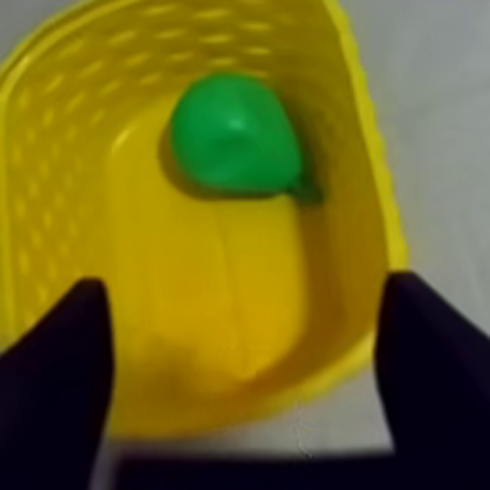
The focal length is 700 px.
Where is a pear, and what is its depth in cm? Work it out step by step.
Location: (235, 134)
Endpoints: (170, 135), (296, 135)
Size in the image = 296 - 170 = 126 px
True size ≈ 7.5 cm
Distance from the camera = focal length × true size / size in the image = 700 × 7.5 / 126 = 41.7 cm
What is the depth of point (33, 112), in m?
0.398
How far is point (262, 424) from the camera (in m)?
0.387
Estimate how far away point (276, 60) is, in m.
0.426
